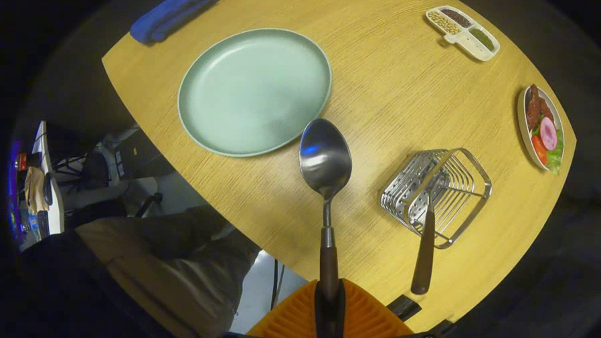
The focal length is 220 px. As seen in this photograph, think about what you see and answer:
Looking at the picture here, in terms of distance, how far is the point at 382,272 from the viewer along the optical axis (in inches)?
10.86

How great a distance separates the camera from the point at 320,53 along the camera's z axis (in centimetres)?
25.0

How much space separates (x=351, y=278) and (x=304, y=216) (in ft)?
0.431

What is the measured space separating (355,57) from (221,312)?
0.521 metres

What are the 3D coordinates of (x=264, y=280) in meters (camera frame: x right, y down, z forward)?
(-0.223, 0.684, 1.050)

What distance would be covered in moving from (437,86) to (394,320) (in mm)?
347

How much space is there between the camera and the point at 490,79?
25.9 cm

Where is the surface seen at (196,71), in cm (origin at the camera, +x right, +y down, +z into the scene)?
(-15.7, -16.9, 26.8)

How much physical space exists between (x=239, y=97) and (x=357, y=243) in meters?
0.286

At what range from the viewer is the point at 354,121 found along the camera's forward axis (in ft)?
0.917

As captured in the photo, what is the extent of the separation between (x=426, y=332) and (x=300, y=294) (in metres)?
0.077

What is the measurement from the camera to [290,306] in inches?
3.68

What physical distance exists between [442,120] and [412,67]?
0.107 meters

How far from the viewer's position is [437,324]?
0.261 metres

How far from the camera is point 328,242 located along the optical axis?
132mm

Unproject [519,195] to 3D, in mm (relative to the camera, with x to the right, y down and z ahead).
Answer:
(398, 38, 250)

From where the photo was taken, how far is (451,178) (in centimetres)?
26.1

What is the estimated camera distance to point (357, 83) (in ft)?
0.916
